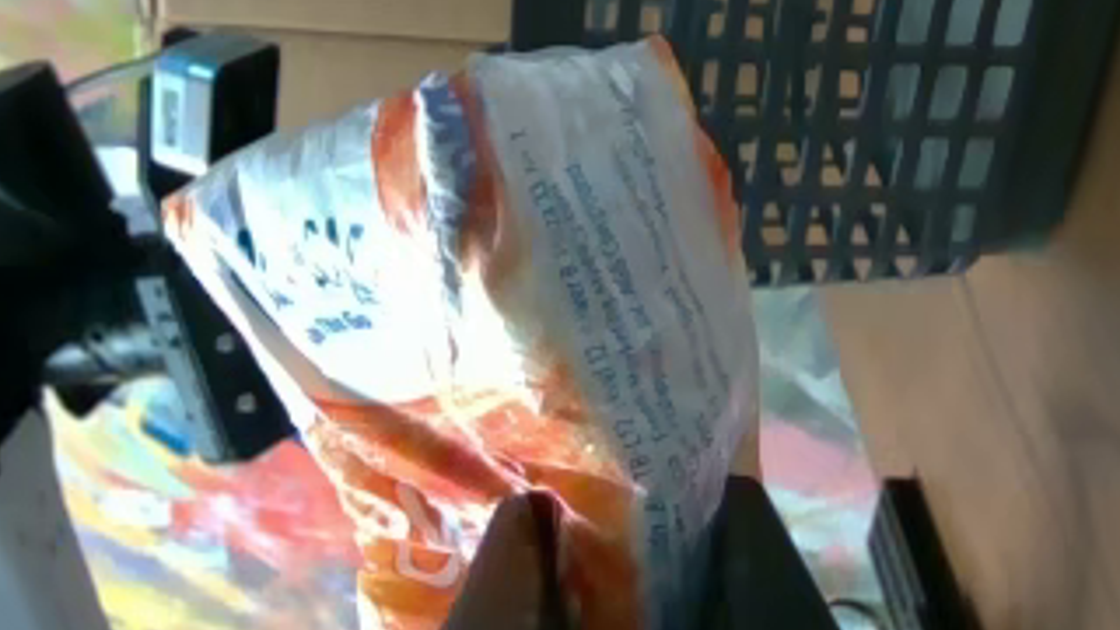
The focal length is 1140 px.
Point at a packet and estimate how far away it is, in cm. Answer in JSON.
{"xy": [481, 239], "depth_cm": 7.7}
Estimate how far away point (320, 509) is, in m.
1.257
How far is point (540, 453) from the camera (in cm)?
7.9
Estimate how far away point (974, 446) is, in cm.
64.5
